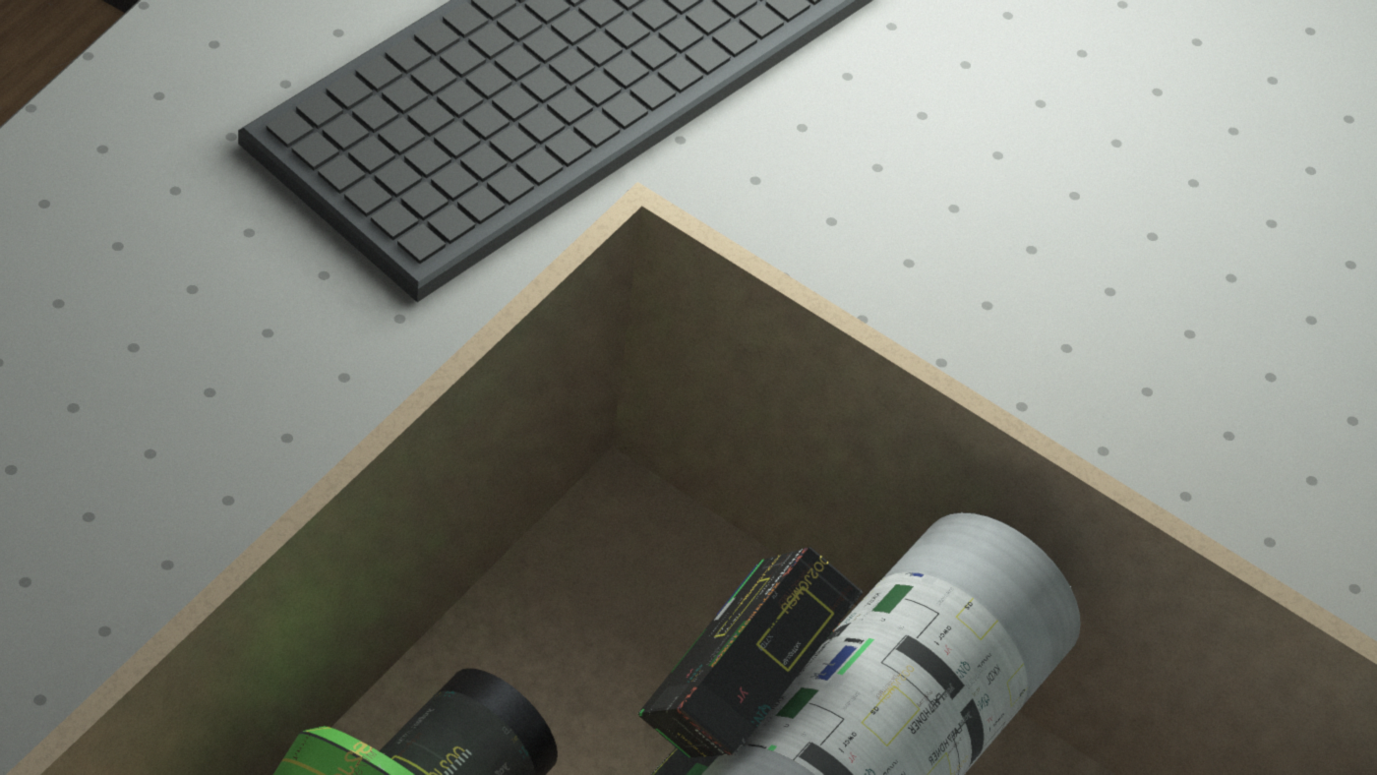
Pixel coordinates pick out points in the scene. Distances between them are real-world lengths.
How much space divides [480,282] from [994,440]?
0.334 metres

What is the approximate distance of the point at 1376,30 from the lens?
1850mm

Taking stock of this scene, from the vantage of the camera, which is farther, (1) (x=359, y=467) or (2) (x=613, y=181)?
(2) (x=613, y=181)

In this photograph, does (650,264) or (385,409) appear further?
(385,409)

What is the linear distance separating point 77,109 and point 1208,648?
2.066 ft

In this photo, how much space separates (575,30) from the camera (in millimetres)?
1774

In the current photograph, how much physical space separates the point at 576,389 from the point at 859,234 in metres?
0.231

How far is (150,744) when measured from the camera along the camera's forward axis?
4.508 feet

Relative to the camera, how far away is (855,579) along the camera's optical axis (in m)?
1.578

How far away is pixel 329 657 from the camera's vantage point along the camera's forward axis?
1.480 metres

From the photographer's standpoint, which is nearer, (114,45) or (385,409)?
(385,409)

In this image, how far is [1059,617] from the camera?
1.430m

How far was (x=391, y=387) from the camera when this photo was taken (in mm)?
1646

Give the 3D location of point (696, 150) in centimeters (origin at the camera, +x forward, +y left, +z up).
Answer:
(175.5, -0.4, 11.6)

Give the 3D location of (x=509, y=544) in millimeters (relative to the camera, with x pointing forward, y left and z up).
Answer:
(1589, 79, -70)

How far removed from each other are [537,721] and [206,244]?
0.338 m

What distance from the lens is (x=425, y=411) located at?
56.12 inches
